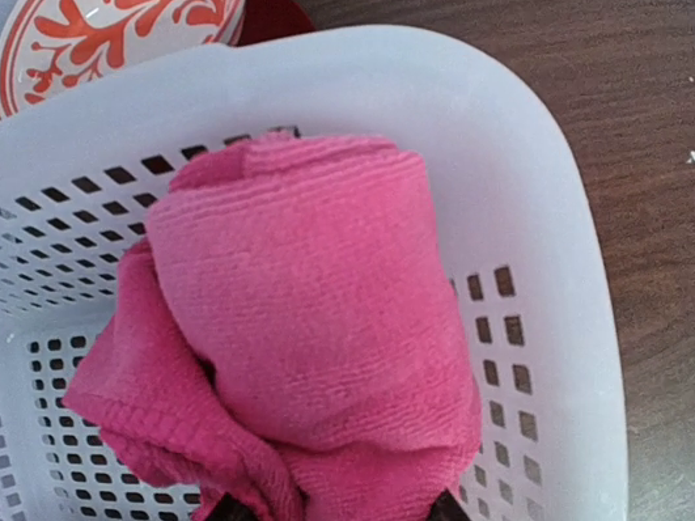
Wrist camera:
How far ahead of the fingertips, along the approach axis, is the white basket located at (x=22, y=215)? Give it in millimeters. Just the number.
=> 35
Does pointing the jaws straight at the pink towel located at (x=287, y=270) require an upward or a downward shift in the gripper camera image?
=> up
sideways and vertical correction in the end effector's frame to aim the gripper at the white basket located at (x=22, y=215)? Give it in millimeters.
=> left 88 / up 58
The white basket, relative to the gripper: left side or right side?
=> left
